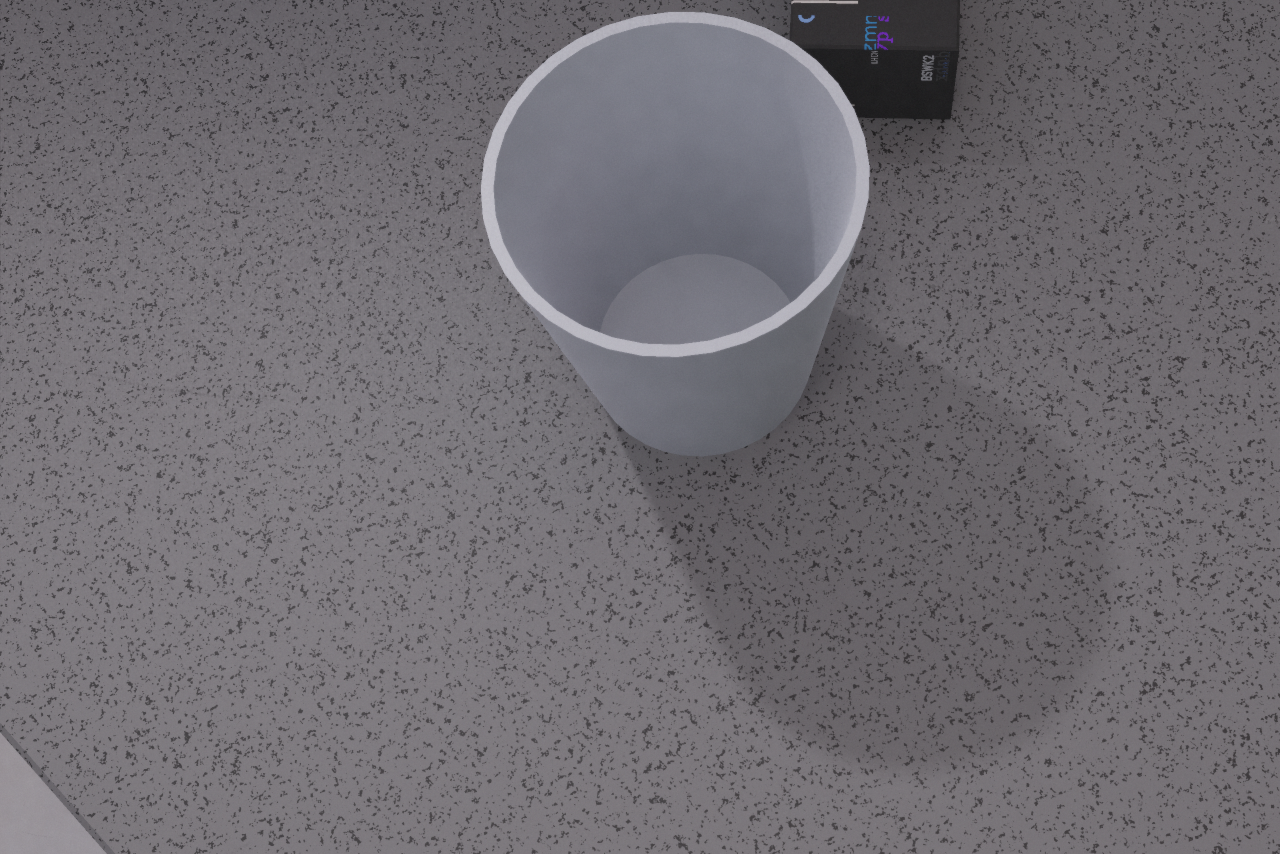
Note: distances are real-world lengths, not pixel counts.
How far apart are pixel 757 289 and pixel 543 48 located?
4.22 inches

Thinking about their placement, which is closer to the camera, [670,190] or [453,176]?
[670,190]

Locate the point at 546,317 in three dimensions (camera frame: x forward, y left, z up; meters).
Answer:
(0.423, 0.021, 0.025)

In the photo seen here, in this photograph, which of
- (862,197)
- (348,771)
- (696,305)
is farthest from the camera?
(696,305)

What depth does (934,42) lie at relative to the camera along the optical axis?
0.513m

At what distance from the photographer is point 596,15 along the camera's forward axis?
571mm

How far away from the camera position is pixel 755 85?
46.1 centimetres

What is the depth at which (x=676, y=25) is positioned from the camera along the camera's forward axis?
1.474 feet

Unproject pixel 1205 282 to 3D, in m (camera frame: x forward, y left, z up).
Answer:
(0.521, -0.159, 0.041)

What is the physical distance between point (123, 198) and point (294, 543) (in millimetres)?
127

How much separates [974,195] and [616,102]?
124mm

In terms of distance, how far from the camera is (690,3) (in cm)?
57.0

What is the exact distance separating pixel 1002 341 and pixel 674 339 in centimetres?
9.2

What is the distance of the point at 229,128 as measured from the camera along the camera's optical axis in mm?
569

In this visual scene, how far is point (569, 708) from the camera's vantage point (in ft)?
1.621

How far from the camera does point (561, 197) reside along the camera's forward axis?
48.0 centimetres

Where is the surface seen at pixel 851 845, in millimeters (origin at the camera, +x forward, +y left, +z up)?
(475, -54, -107)

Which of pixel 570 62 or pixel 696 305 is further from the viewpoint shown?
pixel 696 305

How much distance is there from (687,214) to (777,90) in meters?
0.068

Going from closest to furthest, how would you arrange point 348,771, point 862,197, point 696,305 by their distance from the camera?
point 862,197 → point 348,771 → point 696,305

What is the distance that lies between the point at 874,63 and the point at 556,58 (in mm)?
114

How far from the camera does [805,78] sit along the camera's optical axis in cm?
44.4

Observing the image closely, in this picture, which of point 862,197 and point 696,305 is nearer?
point 862,197
